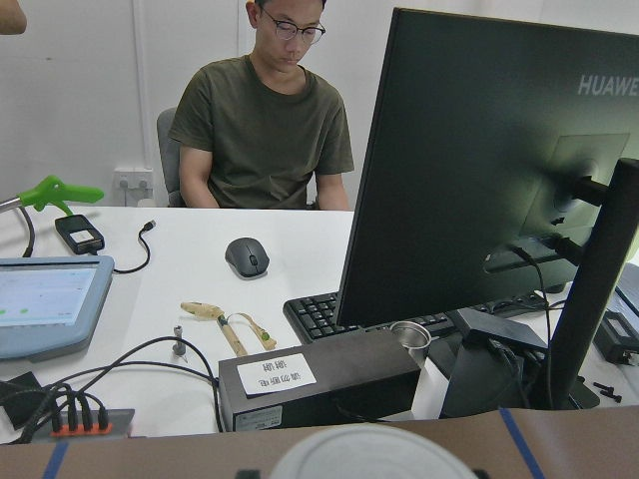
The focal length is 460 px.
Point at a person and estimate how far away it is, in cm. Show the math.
Location: (265, 131)
Edges: (178, 105), (343, 105)
Apparent size = 343 − 178 = 165 px
Physical size ≈ 46.1 cm
Depth = focal length × physical size ÷ apparent size = 460 × 46.1 ÷ 165 = 128.5 cm
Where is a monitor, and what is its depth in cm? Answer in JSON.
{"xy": [499, 169], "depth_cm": 45.8}
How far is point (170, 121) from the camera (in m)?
1.315
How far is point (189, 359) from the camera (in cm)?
62.2
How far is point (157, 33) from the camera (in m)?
1.935
